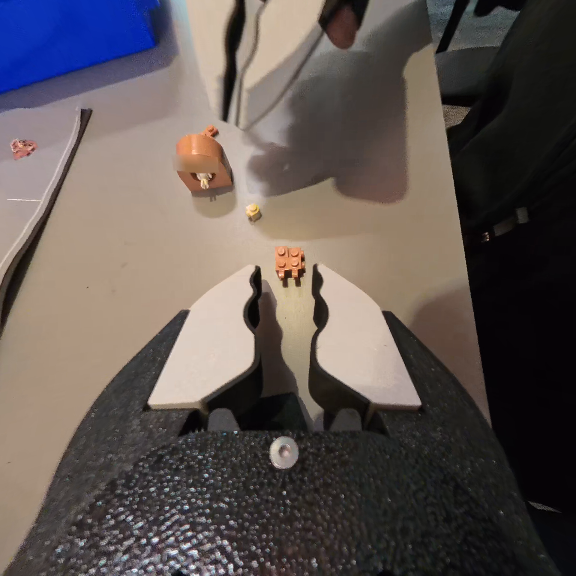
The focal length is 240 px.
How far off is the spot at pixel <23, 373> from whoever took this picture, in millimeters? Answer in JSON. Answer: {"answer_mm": 153}
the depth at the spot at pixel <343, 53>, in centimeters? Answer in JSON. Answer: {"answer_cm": 20.4}
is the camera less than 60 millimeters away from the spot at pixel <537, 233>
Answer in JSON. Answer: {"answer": false}
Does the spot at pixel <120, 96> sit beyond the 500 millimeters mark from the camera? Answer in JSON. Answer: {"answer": false}
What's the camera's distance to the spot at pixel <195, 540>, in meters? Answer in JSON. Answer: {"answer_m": 0.038}
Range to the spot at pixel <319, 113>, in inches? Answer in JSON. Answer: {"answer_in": 7.4}
